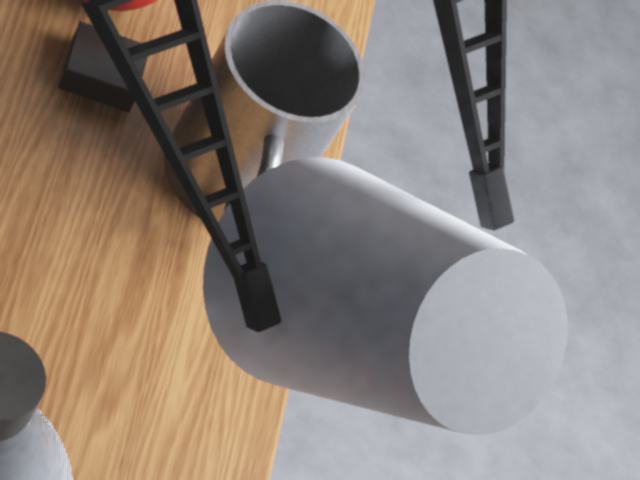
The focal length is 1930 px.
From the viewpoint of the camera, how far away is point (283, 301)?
2.043 feet

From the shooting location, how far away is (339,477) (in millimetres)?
1845

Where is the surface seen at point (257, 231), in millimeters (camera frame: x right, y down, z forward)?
(-21, -3, 643)

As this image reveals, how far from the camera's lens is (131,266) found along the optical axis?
0.994 metres

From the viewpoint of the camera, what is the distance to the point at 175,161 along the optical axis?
584 mm

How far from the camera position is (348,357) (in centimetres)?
59.8

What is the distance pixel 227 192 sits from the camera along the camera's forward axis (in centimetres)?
59.5

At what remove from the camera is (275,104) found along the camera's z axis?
1048mm

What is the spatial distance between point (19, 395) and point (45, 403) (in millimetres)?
360

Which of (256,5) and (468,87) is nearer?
(468,87)

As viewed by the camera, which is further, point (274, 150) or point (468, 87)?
point (274, 150)

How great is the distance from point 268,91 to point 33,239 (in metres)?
0.155

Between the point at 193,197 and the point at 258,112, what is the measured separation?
360 millimetres

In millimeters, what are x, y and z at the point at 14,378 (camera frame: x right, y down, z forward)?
(-92, 42, 582)

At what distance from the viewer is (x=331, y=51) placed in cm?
99.8

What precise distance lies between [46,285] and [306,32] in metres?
0.187

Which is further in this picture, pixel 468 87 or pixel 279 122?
pixel 279 122
